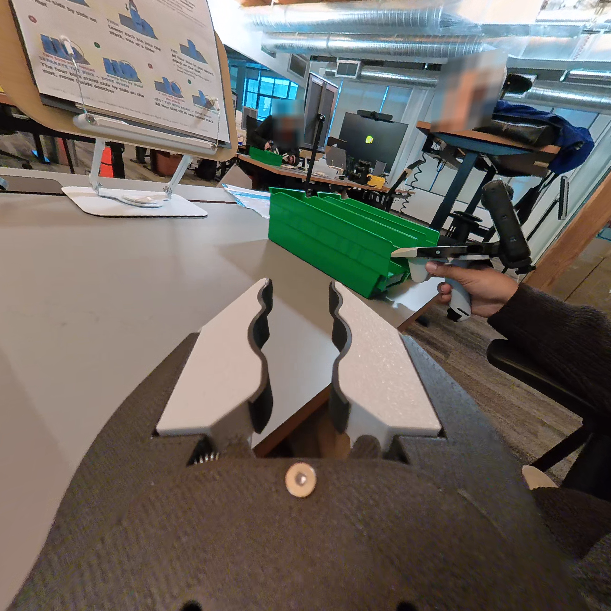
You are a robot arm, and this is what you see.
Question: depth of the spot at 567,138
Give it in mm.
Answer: Estimated at 1255 millimeters.

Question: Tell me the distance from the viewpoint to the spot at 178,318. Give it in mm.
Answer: Maybe 270 millimeters.

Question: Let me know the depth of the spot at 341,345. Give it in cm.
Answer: I'd say 10.7 centimeters.

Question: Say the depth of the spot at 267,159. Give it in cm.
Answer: Somewhere near 262.3 centimeters.

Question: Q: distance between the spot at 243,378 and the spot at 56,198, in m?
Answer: Roughly 0.597 meters.

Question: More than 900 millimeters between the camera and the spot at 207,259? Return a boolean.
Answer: false

